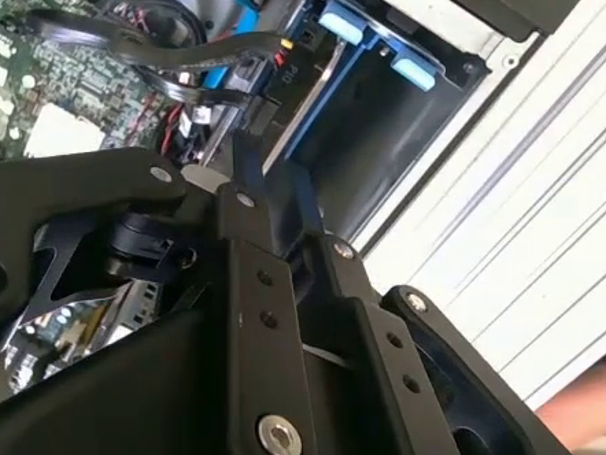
Q1. Guess how far point (390, 270) is from the lens.
[1] 43 centimetres [2] 91 centimetres [3] 63 centimetres
A1. 1

Q2. Nearer to camera: point (381, 333), or point (14, 32)?
[1] point (381, 333) [2] point (14, 32)
A2. 1

Q3. Which would the camera see as farther away: point (23, 33) or point (231, 335)?
[1] point (23, 33) [2] point (231, 335)
A3. 1

Q4. Find the distance between point (446, 188) and the camera.
[1] 9 centimetres [2] 39 centimetres [3] 4 centimetres [4] 19 centimetres
A4. 2

Q5. Guess how far point (67, 269) is from the lens.
[1] 10 centimetres [2] 5 centimetres
A5. 1

Q6. Please estimate how far point (381, 333) lies from point (14, 32).
[1] 33 centimetres [2] 19 centimetres
A6. 1

